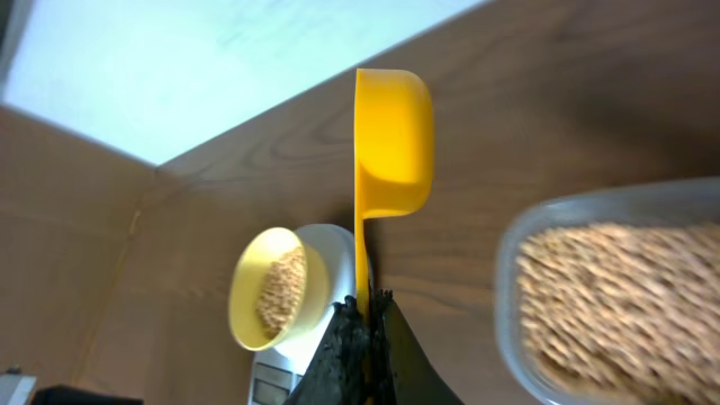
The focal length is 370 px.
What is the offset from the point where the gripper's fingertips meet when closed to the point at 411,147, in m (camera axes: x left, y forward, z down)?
(-0.017, 0.020, -0.051)

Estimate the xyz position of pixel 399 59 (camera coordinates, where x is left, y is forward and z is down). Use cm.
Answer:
(-5.7, 48.1, -18.7)

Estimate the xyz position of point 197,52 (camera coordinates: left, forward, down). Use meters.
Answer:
(0.250, 0.571, -0.233)

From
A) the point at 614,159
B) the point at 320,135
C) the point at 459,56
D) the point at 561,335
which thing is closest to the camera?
the point at 561,335

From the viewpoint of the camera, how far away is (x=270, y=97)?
650 mm

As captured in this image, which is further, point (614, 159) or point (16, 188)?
point (16, 188)

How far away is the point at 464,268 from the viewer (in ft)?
1.039

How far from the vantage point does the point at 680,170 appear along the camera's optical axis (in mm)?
242

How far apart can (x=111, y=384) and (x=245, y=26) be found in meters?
0.722

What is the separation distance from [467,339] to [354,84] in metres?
0.376

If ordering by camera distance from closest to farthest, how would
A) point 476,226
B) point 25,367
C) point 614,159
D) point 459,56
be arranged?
1. point 614,159
2. point 476,226
3. point 459,56
4. point 25,367

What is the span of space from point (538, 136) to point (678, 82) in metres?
0.097

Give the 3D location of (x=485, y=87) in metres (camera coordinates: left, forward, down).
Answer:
(-0.132, 0.372, -0.116)

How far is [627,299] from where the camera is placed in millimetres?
198

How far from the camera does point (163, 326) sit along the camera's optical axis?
0.655 meters

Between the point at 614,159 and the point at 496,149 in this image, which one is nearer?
the point at 614,159

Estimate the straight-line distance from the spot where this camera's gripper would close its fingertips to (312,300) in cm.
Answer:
24.2

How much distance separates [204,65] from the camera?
1.968 feet

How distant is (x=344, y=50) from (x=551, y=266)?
0.416 meters

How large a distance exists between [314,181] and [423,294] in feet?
0.790

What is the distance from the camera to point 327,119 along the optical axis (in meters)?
0.542

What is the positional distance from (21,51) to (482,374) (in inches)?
34.33

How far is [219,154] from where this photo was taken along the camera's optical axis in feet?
2.517

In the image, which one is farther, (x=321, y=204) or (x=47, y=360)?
(x=47, y=360)

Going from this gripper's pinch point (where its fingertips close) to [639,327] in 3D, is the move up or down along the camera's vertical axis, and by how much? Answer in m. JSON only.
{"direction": "down", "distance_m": 0.033}

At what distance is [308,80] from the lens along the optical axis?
1.952ft

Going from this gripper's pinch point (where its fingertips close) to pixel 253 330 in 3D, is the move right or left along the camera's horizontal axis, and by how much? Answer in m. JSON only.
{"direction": "left", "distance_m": 0.103}
